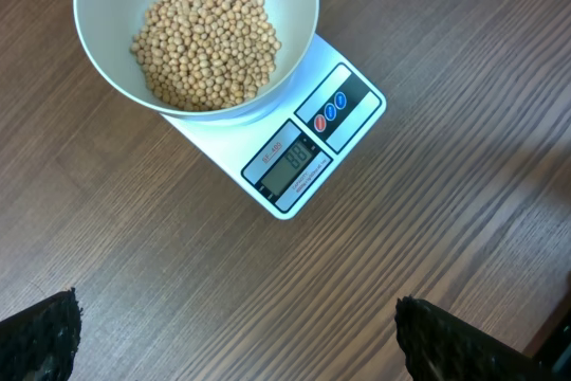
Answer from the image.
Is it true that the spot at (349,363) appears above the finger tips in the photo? No.
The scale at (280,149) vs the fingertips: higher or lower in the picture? Higher.
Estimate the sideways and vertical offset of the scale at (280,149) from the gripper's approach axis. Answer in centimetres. Right 3.0 cm / down 2.9 cm.
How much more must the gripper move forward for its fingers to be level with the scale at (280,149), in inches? Around 8.7 in.
